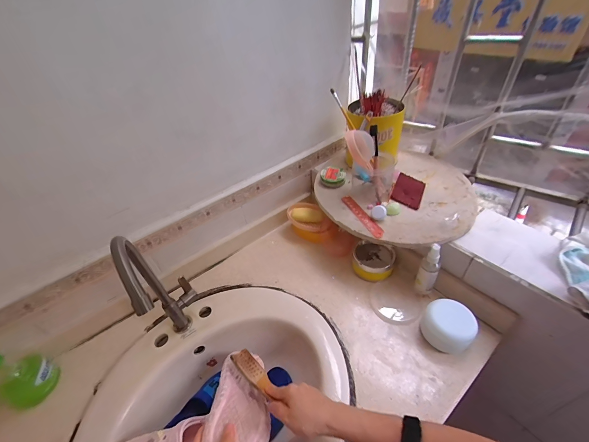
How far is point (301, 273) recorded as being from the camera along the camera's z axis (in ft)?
2.31

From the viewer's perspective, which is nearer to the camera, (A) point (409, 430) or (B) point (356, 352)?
(A) point (409, 430)

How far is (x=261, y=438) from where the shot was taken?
16.97 inches

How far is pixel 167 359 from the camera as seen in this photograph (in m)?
0.56

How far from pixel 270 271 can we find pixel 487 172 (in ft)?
2.23

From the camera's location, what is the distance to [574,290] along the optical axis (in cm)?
44.2

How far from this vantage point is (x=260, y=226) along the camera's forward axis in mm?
809

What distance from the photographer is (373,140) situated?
0.62 metres

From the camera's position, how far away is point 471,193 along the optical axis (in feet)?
2.18

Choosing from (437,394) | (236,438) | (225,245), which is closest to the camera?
(236,438)

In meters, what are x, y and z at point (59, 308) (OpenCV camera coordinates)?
(-0.498, 0.184, 0.576)

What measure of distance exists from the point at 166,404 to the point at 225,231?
15.60 inches

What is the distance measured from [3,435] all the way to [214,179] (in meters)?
0.62

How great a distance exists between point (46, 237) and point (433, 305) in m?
0.77

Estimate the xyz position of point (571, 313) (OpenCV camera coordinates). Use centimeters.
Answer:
(45.0, 15.1, 44.5)

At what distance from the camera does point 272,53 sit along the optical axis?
25.71 inches

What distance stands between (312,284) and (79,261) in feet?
1.66

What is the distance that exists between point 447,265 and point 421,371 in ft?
0.73

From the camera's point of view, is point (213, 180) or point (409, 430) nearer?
point (409, 430)

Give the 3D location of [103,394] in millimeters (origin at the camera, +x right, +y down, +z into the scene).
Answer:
(-369, 334, 526)

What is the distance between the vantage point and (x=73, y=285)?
1.887ft

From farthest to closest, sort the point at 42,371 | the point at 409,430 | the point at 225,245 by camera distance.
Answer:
the point at 225,245, the point at 42,371, the point at 409,430

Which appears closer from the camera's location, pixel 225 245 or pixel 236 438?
pixel 236 438
